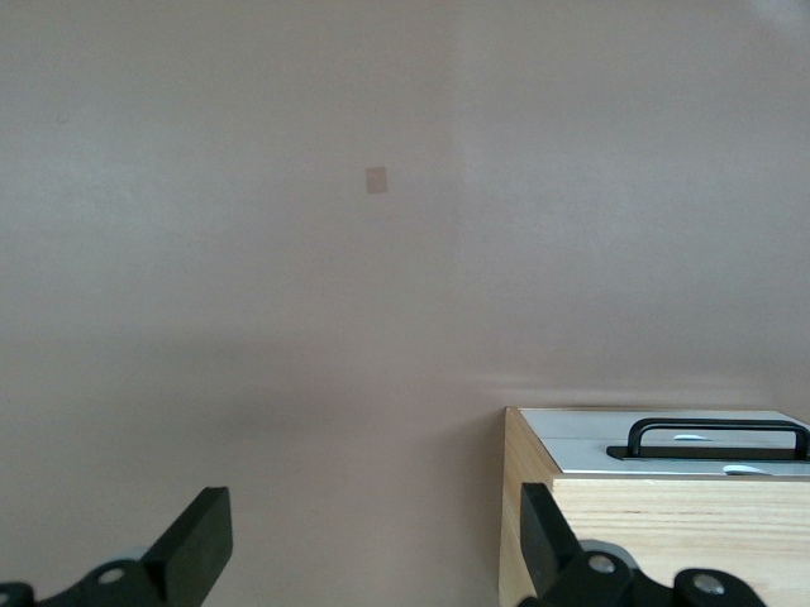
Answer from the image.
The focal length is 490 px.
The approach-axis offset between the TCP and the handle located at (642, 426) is 28 centimetres.
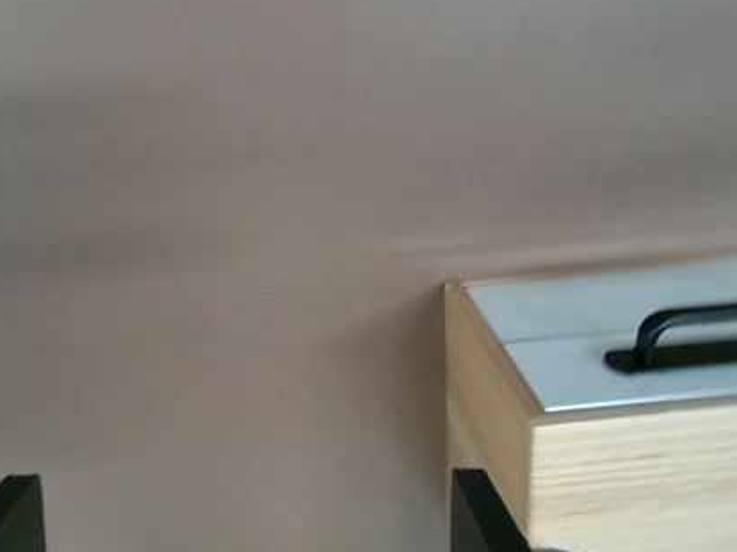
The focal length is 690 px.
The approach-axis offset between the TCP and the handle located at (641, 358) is 25 centimetres.
